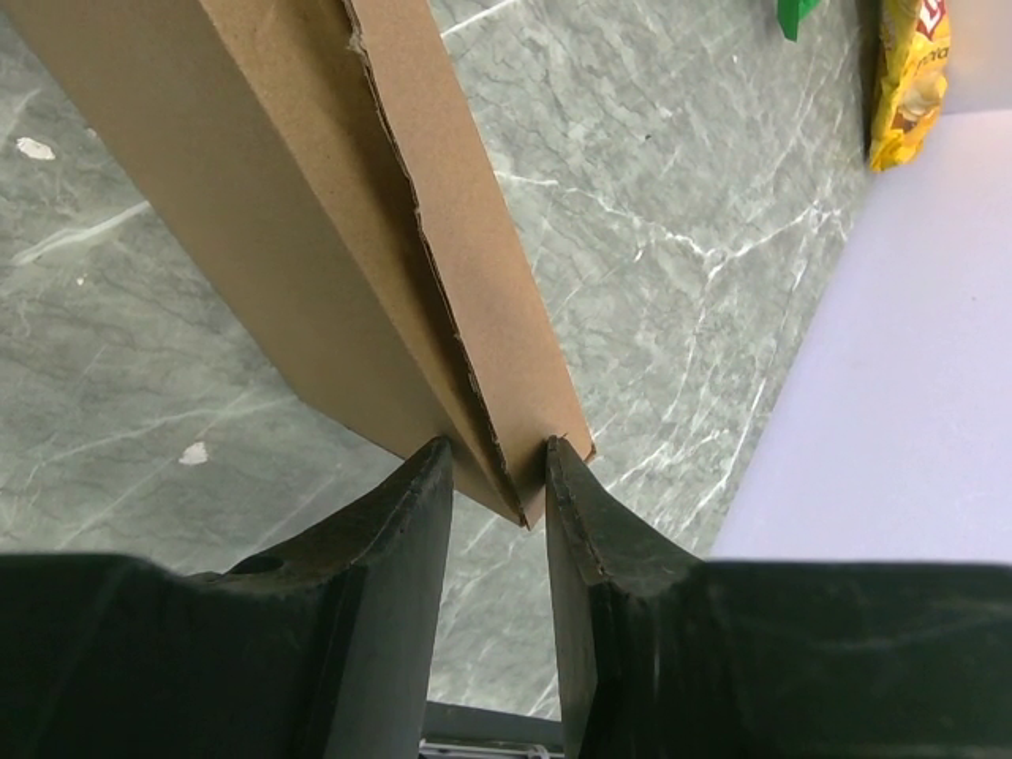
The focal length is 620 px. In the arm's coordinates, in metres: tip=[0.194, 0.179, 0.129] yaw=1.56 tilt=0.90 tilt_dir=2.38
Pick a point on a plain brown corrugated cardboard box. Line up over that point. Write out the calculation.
Plain brown corrugated cardboard box: at (293, 133)
Spot straight below the gripper: (495, 452)
Error right in the image: about -0.044 m
Error up in the image: about 0.069 m
Image right, in the arm's axes = (cos(yaw), sin(yaw)) = (cos(1.56), sin(1.56)) = (0.011, 1.000)
Image up, in the arm's axes = (-sin(yaw), cos(yaw)) = (-1.000, 0.011)
Move = error right * image right + error up * image up = -0.044 * (0.011, 1.000) + 0.069 * (-1.000, 0.011) = (-0.069, -0.043) m
Goal = tip + move = (0.194, 0.179) + (-0.069, -0.043) = (0.125, 0.136) m
Distance to move = sqrt((-0.069)^2 + (-0.043)^2) = 0.081 m
Lined up to begin with (within 0.02 m)? 0.081 >= 0.02, so no
